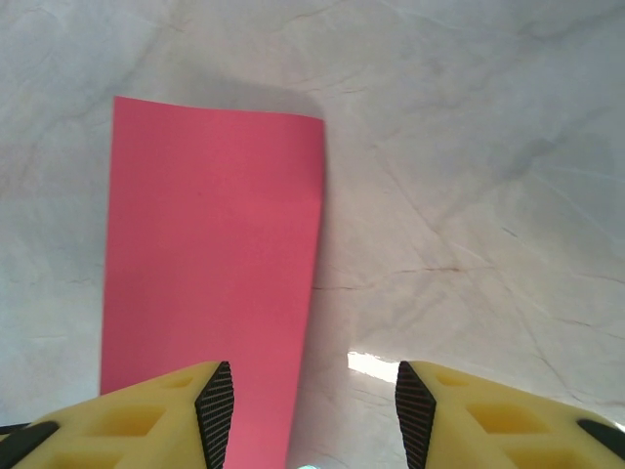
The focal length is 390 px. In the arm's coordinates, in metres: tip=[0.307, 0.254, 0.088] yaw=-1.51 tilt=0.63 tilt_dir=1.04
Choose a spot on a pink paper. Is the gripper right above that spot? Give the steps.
Pink paper: at (216, 202)
Going straight down, the gripper lands at: (409, 300)
Error right in the image ~ -0.093 m
Error up in the image ~ 0.040 m
Image right, in the arm's axes = (cos(yaw), sin(yaw)) = (cos(-1.51), sin(-1.51)) = (0.061, -0.998)
Image up, in the arm's axes = (-sin(yaw), cos(yaw)) = (0.998, 0.061)
Move = error right * image right + error up * image up = -0.093 * (0.061, -0.998) + 0.040 * (0.998, 0.061) = (0.034, 0.095) m
Goal = tip + move = (0.307, 0.254) + (0.034, 0.095) = (0.341, 0.349) m
Distance to move = sqrt(0.034**2 + 0.095**2) = 0.101 m
Lined up (within 0.02 m)? 0.101 >= 0.02, so no
